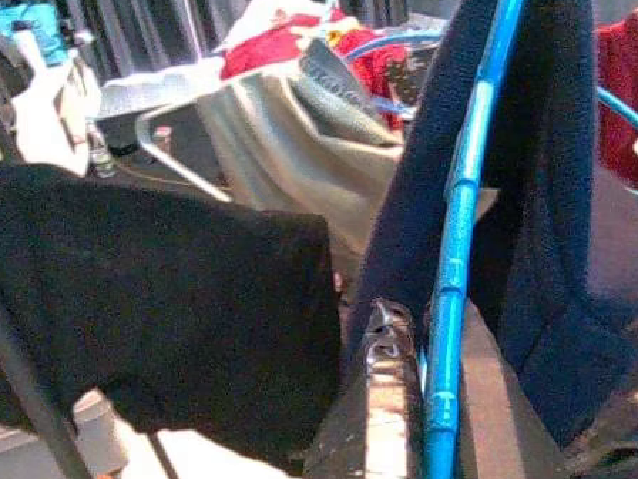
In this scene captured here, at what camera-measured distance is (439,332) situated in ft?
0.24

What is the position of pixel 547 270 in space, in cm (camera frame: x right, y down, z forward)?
(5.4, 0.7, 13.4)

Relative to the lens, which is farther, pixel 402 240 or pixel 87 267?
pixel 87 267

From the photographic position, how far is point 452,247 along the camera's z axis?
0.08m

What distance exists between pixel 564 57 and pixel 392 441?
3.73 inches

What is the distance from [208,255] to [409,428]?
279 millimetres

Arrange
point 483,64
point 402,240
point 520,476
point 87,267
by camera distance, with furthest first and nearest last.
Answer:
point 87,267
point 402,240
point 483,64
point 520,476

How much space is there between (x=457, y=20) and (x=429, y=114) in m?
0.02

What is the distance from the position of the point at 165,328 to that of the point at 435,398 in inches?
12.10

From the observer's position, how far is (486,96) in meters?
0.10

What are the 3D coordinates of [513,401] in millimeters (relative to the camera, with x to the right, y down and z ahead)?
(24, 20, 70)

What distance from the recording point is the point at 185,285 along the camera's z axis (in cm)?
34.2

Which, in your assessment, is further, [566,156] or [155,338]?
[155,338]

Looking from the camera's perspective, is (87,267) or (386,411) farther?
(87,267)

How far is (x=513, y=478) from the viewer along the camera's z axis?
60mm

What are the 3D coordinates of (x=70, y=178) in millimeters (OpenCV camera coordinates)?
(-138, -34, 330)

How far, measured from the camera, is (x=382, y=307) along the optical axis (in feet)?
0.31

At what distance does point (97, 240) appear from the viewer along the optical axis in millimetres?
333

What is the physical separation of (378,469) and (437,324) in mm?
21

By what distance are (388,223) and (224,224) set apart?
0.20m

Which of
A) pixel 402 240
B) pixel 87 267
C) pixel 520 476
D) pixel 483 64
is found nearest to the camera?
pixel 520 476

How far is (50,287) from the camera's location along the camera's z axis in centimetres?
34.0

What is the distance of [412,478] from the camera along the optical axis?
6.0cm
